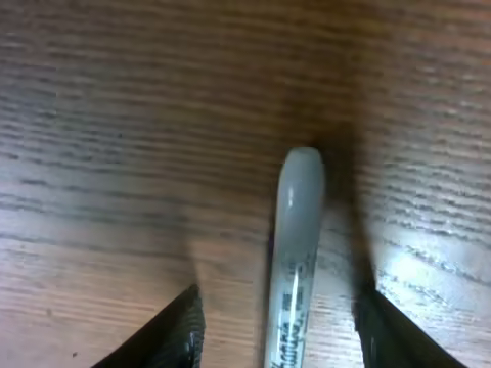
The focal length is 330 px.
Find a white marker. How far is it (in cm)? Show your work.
Pixel: (300, 200)
Edge pixels: (273, 256), (315, 259)
Span in the image = √((315 − 273)² + (259 − 256)²) = 42 px
Physical span ≈ 1.0 cm
Depth = focal length × physical span ÷ span in the image = 330 × 1.0 ÷ 42 = 7.9 cm
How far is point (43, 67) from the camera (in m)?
0.08
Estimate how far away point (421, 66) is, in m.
0.07
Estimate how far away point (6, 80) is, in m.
0.08
